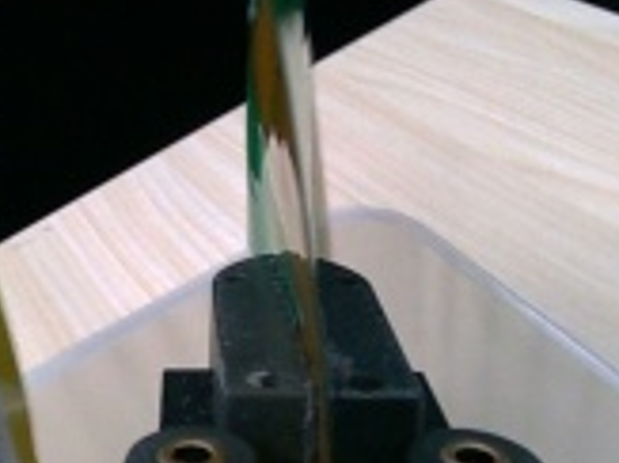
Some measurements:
**how far away is the spot at pixel (195, 301) from the camera in this shot
Measure in m. Digits only.**
0.220

**Find the depth of the spot at pixel (9, 415). Measure in m. Digits only.**
0.160

**In terms of distance from the camera, does the spot at pixel (161, 195) exceed the spot at pixel (586, 328)?**
yep

**Report the depth value at the spot at pixel (461, 206). Measure in m. Digits only.**
0.357

**Which is the more faraway one, the spot at pixel (180, 339) or the spot at pixel (461, 115)?**
spot at pixel (461, 115)

